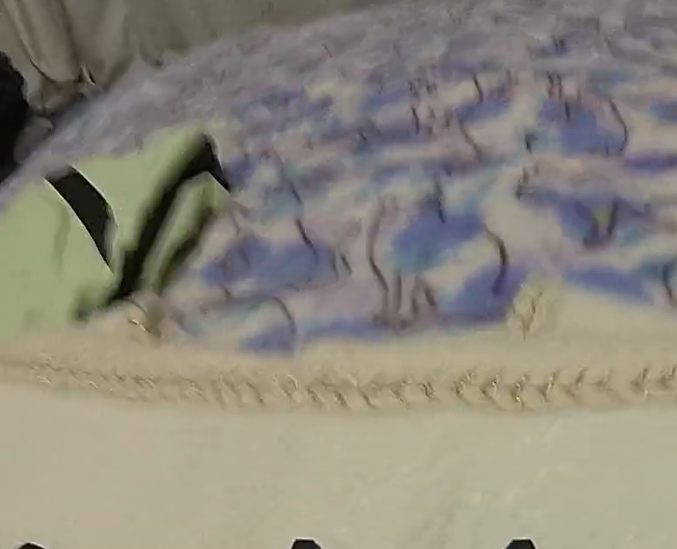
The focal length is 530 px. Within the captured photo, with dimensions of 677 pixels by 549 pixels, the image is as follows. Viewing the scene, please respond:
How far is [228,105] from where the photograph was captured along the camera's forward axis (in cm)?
57.9

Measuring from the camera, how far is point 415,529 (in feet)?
0.421

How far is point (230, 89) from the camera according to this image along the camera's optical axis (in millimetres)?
645

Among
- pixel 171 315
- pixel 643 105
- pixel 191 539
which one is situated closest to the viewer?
pixel 191 539

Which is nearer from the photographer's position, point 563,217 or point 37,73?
point 563,217

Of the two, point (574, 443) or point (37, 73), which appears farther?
point (37, 73)

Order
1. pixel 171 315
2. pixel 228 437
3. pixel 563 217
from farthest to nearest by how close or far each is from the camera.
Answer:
1. pixel 171 315
2. pixel 563 217
3. pixel 228 437

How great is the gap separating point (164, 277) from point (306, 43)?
554mm

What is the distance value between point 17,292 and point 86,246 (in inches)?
2.45

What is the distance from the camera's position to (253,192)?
37.2 cm

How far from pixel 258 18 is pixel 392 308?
113.2cm

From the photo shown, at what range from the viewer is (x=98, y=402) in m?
0.204

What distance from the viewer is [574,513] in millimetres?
125

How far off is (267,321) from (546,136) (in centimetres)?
21.1

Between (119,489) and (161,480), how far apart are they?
0.019m

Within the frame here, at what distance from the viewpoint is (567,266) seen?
223mm

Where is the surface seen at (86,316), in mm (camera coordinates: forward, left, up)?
(273, 141, -16)

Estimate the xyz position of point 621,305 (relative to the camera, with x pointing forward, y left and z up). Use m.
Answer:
(0.178, -0.104, -0.007)

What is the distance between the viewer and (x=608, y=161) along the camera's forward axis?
28.1 cm

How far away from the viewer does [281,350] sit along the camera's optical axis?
239 mm

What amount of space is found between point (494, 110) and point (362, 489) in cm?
31.1

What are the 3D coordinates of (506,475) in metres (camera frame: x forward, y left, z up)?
(0.139, -0.048, -0.057)
